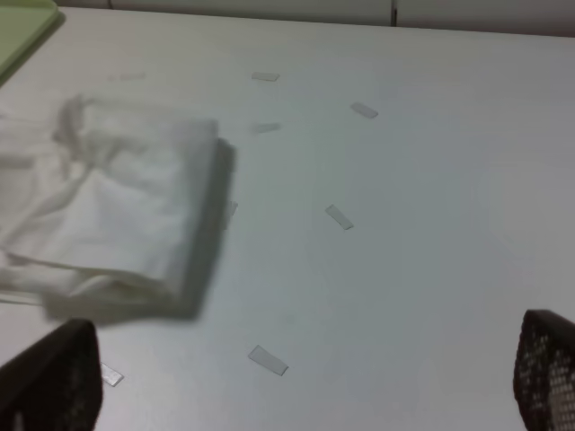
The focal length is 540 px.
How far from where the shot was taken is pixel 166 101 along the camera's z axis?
0.613 metres

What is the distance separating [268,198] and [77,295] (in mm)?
180

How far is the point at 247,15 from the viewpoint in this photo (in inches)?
28.79

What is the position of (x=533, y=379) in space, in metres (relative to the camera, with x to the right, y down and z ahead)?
(0.051, 0.033, 0.112)

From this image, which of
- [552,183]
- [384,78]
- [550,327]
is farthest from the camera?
[384,78]

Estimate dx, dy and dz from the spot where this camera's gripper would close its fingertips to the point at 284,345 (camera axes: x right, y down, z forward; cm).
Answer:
(-0.6, 6.2, 27.6)

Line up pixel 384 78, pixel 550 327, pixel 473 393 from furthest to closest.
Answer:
pixel 384 78
pixel 473 393
pixel 550 327

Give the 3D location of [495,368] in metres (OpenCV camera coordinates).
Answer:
(0.141, 0.101, 0.368)

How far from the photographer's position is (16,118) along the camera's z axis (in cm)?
58.9

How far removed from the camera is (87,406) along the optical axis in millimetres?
113

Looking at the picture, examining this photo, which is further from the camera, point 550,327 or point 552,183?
point 552,183

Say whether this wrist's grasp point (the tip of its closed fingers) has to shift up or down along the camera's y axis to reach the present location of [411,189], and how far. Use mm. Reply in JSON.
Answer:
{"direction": "up", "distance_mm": 57}

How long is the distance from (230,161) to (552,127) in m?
0.310

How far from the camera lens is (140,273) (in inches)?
16.23

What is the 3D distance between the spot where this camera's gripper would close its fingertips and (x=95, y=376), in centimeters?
4.6

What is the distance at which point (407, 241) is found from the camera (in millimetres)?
447

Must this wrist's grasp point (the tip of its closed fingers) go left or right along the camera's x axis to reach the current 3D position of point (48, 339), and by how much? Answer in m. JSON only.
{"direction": "left", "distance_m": 0.050}

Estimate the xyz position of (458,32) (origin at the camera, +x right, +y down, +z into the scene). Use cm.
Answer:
(20.4, -22.0, 64.5)

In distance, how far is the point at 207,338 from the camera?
0.406 meters

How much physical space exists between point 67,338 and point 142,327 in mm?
325

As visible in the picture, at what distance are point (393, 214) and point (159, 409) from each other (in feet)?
0.799

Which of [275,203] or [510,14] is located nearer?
[275,203]

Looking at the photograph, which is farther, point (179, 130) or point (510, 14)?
point (510, 14)

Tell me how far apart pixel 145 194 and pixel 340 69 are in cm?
28.7

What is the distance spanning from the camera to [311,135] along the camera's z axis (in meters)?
0.549

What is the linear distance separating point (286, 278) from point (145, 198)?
0.135 m

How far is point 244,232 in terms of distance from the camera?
47.0cm
